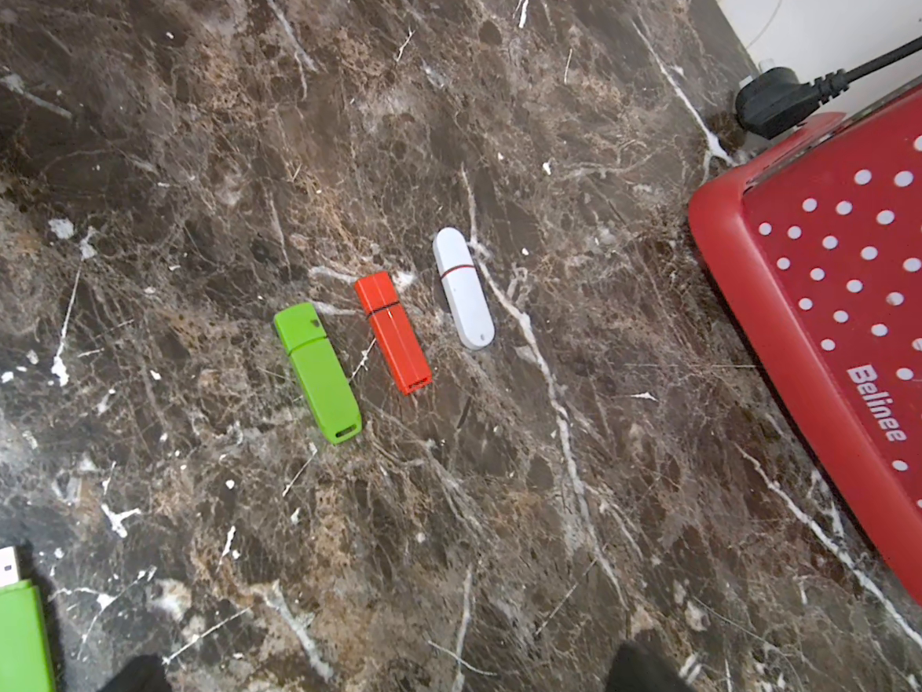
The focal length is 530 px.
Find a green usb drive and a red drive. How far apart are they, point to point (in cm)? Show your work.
Green usb drive: pixel (312, 356), depth ≈ 23.0 cm
Red drive: pixel (375, 287), depth ≈ 25.0 cm
Offset across the image ≈ 4.1 cm
Depth offset = 25.0 - 23.0 = 2.0 cm
Straight-line distance = sqrt(offset across the image^2 + depth offset^2) = sqrt(4.1^2 + 2.0^2) = 4.6 cm
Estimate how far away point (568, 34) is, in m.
0.344
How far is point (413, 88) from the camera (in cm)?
29.3
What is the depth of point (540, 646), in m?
0.244
